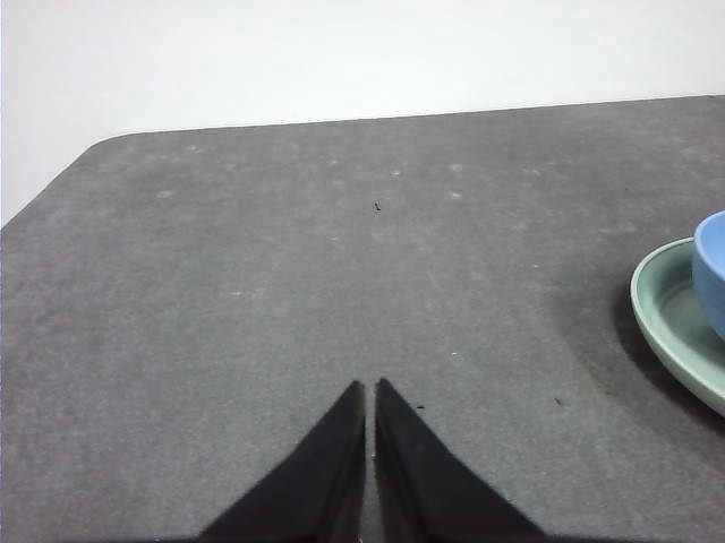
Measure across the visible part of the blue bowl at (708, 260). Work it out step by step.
Real span ≈ 6.0 cm
Edge pixels: (708, 217), (708, 320)
Span in pixels = 320 - 217 = 103 px
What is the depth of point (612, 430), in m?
0.255
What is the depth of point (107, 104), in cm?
65.0
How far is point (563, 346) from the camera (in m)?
0.307
